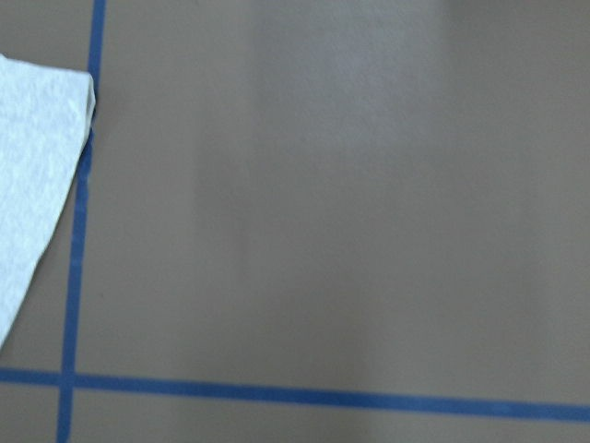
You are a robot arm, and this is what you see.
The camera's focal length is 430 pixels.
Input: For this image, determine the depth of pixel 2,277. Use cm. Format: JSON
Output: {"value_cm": 29.8}
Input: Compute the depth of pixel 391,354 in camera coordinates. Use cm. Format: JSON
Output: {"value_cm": 26.9}
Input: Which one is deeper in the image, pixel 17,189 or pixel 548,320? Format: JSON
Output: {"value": "pixel 17,189"}
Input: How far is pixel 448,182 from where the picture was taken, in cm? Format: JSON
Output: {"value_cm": 27.7}
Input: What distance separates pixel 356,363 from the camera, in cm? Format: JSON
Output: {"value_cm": 27.1}
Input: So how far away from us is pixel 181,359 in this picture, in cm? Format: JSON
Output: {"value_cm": 28.2}
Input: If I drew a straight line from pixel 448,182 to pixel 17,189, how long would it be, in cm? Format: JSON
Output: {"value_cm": 29.9}
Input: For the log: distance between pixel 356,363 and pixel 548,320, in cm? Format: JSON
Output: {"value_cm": 12.1}
